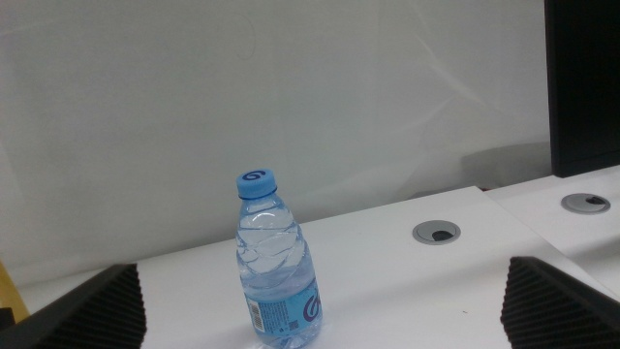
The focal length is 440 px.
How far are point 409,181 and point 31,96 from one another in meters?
0.530

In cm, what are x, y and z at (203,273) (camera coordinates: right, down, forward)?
(-12.8, 12.4, 56.3)

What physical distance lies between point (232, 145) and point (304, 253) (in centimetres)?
26.1

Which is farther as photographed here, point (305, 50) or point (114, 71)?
point (305, 50)

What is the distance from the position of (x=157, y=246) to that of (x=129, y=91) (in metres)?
0.226

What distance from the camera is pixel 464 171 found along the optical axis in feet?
2.317

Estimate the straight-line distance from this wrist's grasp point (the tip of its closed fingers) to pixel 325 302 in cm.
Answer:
36.0

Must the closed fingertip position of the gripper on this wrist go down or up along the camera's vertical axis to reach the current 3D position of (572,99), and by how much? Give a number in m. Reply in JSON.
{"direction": "up", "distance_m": 0.110}

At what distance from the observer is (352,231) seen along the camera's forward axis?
602 mm

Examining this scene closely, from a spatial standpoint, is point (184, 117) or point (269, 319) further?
point (184, 117)

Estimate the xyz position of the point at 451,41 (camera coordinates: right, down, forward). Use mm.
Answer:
(211, -193, 624)

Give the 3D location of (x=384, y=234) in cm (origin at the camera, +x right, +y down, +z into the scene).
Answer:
(10.7, 7.5, 57.7)

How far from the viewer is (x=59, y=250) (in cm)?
60.6

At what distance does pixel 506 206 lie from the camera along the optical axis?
626mm

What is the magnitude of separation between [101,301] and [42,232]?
0.582 metres

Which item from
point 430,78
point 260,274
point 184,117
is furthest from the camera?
point 430,78

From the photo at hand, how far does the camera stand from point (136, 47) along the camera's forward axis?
0.530 meters

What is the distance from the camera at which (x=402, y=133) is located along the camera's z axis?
65.7 cm

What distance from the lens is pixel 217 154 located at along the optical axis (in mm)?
603

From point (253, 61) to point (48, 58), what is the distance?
0.239m

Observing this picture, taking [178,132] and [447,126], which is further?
[447,126]

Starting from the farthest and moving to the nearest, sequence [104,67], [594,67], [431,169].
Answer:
1. [431,169]
2. [104,67]
3. [594,67]

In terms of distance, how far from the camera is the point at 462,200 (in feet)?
2.060

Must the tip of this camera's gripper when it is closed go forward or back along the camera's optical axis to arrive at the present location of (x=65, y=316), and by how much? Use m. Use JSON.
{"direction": "back", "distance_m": 0.031}

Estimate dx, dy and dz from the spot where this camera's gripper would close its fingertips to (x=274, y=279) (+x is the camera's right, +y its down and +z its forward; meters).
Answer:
(-0.032, 0.056, 0.256)

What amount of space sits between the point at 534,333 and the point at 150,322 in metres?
0.455

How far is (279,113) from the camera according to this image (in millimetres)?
598
